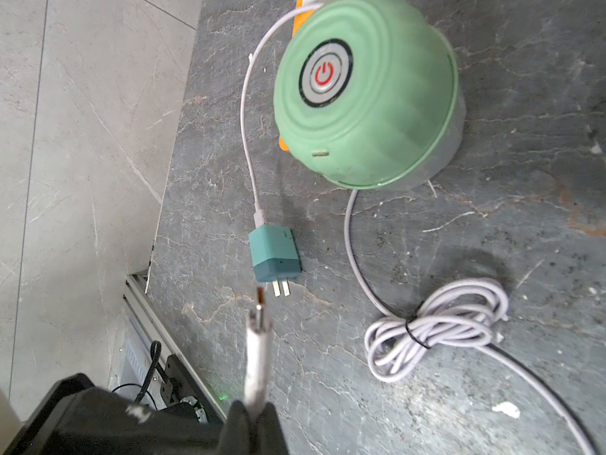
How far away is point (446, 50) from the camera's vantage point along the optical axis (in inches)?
6.48

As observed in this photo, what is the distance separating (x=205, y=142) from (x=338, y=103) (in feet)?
1.048

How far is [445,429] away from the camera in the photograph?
0.219 m

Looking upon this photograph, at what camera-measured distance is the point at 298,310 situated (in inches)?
11.85

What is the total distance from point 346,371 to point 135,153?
18.61 inches

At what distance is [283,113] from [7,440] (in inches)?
7.05

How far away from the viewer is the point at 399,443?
23.6cm

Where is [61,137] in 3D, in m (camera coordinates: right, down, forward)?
(-0.366, -0.128, 0.428)

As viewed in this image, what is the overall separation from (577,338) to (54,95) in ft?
1.953

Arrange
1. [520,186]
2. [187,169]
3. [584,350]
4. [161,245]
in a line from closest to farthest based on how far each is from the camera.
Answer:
[584,350] → [520,186] → [187,169] → [161,245]

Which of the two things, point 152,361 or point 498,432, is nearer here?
point 498,432

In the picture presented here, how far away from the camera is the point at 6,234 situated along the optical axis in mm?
412

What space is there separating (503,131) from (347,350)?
181 millimetres

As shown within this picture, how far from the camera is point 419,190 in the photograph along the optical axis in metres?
0.239

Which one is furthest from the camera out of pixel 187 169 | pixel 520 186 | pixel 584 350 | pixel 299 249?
pixel 187 169

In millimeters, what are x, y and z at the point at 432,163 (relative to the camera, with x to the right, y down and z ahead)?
(74, -35, 198)

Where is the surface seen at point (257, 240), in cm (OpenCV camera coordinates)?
(-4.4, 1.2, 28.8)

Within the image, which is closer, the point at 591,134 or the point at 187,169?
the point at 591,134

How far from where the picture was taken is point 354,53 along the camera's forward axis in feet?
0.479

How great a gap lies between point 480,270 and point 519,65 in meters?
0.115

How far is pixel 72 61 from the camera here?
41.3 cm

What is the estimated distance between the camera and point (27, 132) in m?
0.397

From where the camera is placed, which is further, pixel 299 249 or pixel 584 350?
pixel 299 249
